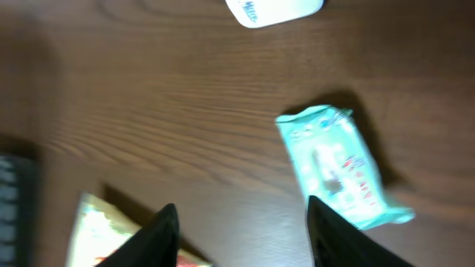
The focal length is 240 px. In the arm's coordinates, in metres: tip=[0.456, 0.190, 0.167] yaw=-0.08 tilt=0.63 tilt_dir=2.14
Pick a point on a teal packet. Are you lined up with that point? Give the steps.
Teal packet: pixel (335, 167)
Spot straight below the gripper: (298, 178)
Offset right in the picture ≈ 0.033 m
Offset up in the picture ≈ 0.012 m
Picture right, in the arm's axes = (cos(yaw), sin(yaw)) = (cos(-0.08), sin(-0.08)) = (0.997, -0.080)
Picture up, in the arm's axes = (-sin(yaw), cos(yaw)) = (0.080, 0.997)
Move = offset right × picture right + offset up × picture up = 0.033 × (0.997, -0.080) + 0.012 × (0.080, 0.997) = (0.034, 0.009) m
New position = tip + move = (0.456, 0.190) + (0.034, 0.009) = (0.490, 0.199) m
Distance to move = √(0.034² + 0.009²) = 0.035 m
Lined up (within 0.02 m)? 0.035 ≥ 0.02, so no
